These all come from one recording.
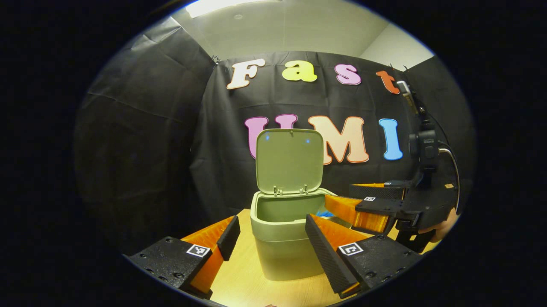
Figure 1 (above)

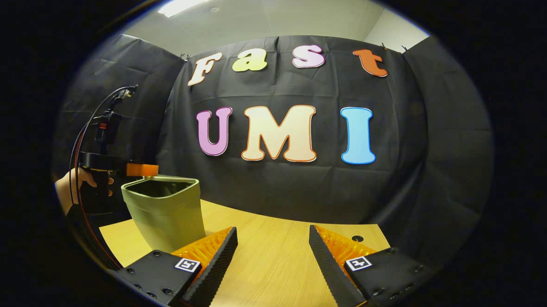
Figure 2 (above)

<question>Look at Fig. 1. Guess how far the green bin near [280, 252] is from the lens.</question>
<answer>roughly 18.6 centimeters</answer>
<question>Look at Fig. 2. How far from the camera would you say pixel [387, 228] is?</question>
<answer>roughly 56.0 centimeters</answer>
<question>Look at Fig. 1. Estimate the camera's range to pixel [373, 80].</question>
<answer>roughly 61.9 centimeters</answer>
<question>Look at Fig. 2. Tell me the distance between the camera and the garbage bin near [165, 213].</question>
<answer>roughly 25.5 centimeters</answer>
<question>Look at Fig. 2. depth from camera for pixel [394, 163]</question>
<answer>roughly 55.7 centimeters</answer>
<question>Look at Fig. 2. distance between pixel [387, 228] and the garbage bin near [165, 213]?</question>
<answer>roughly 104.3 centimeters</answer>
